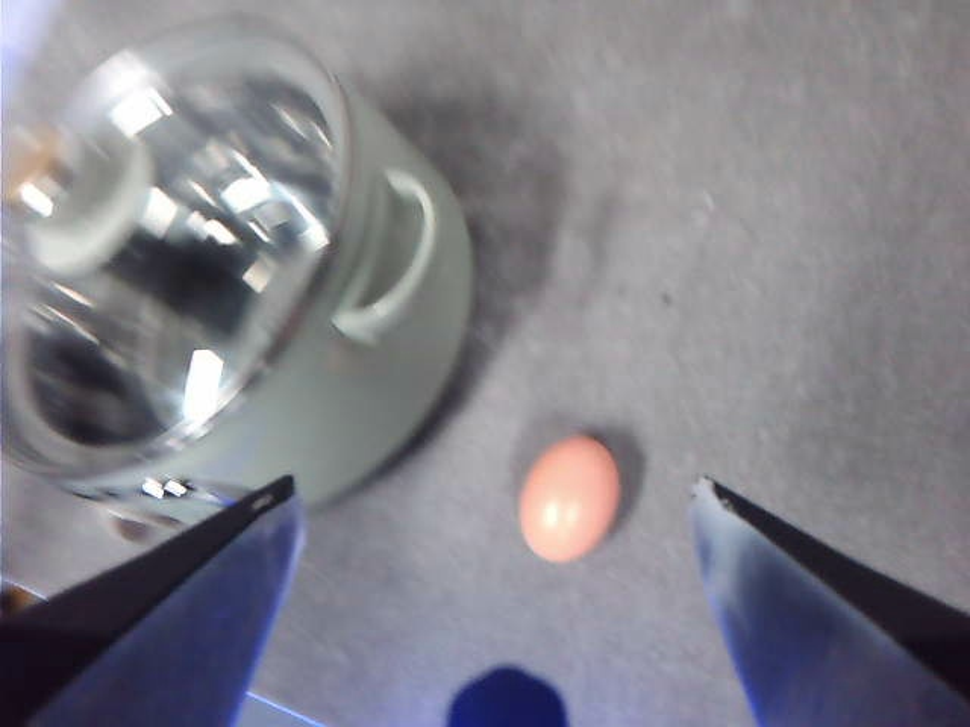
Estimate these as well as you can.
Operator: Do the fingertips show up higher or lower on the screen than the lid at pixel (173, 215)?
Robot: Lower.
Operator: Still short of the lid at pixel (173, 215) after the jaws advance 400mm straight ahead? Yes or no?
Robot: No.
